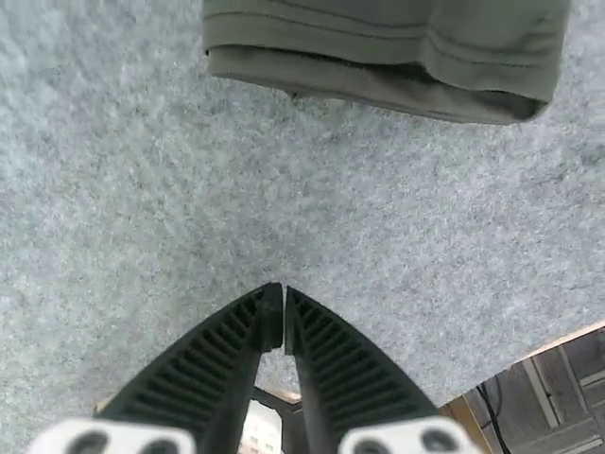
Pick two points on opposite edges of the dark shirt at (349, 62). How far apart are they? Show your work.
True size ~ 13.8 cm
Edges: (210, 62), (560, 62)
Apparent size = 560 - 210 = 350 px
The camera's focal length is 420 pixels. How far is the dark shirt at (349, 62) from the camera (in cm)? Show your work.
Depth = focal length * true size / apparent size = 420 * 13.8 / 350 = 16.6 cm
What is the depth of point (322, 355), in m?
0.10
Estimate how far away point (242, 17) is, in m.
0.16
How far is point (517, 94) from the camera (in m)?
0.18
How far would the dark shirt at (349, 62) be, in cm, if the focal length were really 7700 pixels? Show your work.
Depth = focal length * true size / apparent size = 7700 * 13.8 / 350 = 303.6 cm
